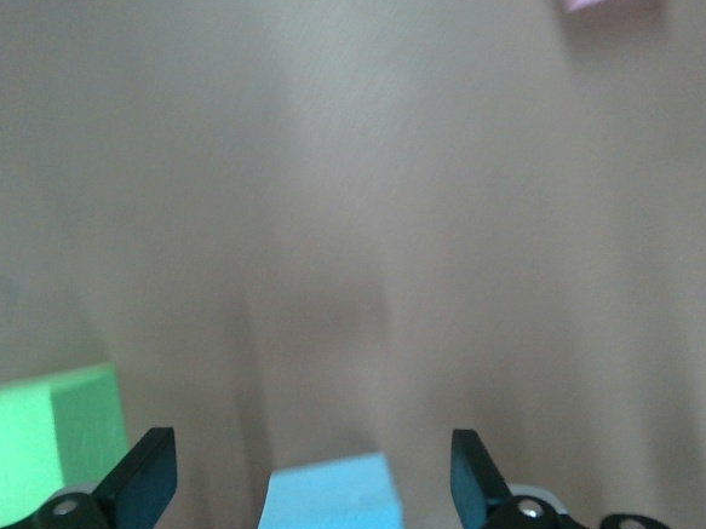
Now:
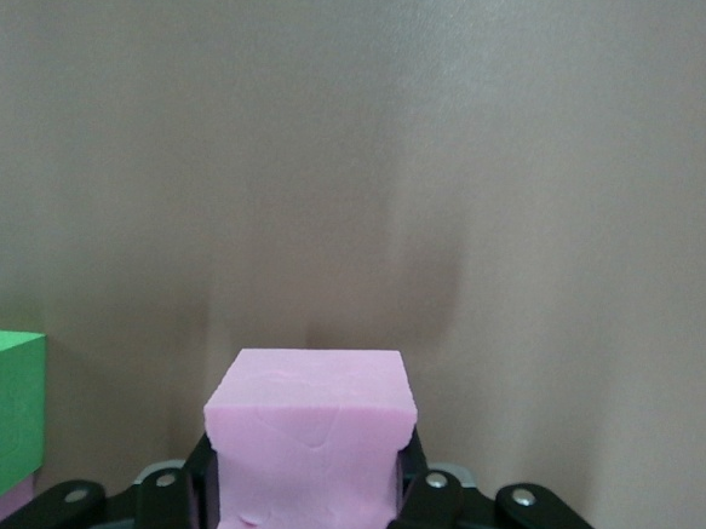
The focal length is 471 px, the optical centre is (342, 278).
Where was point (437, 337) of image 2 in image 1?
[432, 276]
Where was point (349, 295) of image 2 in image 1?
[356, 264]
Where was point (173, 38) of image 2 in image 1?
[169, 107]
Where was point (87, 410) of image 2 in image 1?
[164, 424]
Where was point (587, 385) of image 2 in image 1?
[555, 281]
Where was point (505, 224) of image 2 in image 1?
[455, 178]
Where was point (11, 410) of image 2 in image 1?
[104, 432]
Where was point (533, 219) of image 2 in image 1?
[474, 169]
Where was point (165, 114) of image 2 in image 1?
[175, 164]
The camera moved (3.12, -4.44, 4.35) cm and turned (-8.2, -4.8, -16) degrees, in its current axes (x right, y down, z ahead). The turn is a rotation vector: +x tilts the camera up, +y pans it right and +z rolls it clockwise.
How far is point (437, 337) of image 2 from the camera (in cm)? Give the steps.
Same point in image 1: (432, 276)
Lens distortion: small
With the camera's turn undone = (432, 276) rotated by (8.2, 4.8, 16) degrees = (480, 240)
Disparity in y = 240 - 337 = -97 px
Pixels from centre = 240 - 278 = -38 px
Depth = (focal length × move down - pixels from centre × move ahead) / disparity = (471 × (-4.44) - (-38) × 4.35) / (-97) = (-2091.24 - (-165.3)) / (-97) = -1925.94 / (-97) = 19.9 cm
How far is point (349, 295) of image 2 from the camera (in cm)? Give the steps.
Same point in image 1: (356, 264)
Lens distortion: small
With the camera's turn undone = (356, 264) rotated by (8.2, 4.8, 16) degrees = (409, 206)
Disparity in y = 206 - 295 = -89 px
Pixels from centre = 206 - 278 = -72 px
Depth = (focal length × move down - pixels from centre × move ahead) / disparity = (471 × (-4.44) - (-72) × 4.35) / (-89) = (-2091.24 - (-313.2)) / (-89) = -1778.04 / (-89) = 20.0 cm
